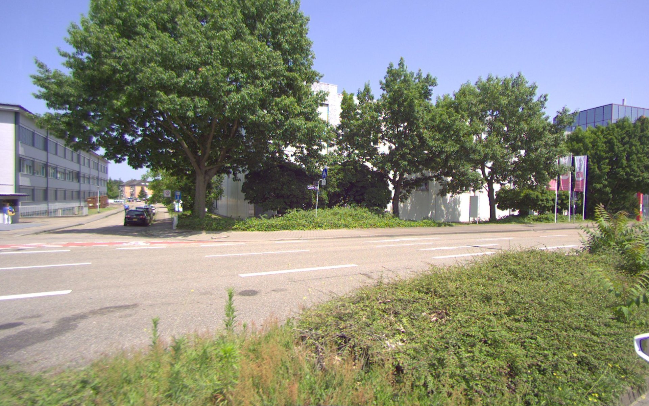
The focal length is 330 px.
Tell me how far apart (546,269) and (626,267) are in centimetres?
208

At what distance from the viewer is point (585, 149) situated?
40.1m

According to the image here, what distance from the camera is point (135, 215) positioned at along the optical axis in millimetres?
28794

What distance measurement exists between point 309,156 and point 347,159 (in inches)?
184

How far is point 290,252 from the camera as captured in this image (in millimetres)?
10697

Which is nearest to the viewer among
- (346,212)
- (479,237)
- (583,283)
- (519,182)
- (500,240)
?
(583,283)

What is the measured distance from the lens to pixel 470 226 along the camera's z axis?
23.4 metres

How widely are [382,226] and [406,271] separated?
13.9 metres

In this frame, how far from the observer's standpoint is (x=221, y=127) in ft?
88.4

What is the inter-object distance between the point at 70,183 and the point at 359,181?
59.8m

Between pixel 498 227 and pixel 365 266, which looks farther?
pixel 498 227

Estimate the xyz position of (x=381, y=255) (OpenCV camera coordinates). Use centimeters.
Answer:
(160, 143, 981)

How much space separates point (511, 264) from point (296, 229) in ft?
49.2

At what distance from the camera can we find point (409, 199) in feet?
132

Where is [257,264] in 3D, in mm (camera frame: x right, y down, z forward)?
(-1726, 1418, 8292)

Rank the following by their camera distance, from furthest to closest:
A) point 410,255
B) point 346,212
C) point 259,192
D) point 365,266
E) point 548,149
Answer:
point 548,149 → point 259,192 → point 346,212 → point 410,255 → point 365,266

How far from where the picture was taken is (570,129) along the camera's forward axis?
42.4m

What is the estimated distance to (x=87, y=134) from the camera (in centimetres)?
1855

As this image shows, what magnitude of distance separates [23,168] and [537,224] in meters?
56.2

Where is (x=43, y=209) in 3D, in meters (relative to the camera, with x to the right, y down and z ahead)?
(-34.30, 0.47, 40.31)

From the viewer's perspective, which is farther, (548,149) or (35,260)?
(548,149)

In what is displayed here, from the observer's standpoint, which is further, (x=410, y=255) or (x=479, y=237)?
(x=479, y=237)

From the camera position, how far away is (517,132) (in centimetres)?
2877
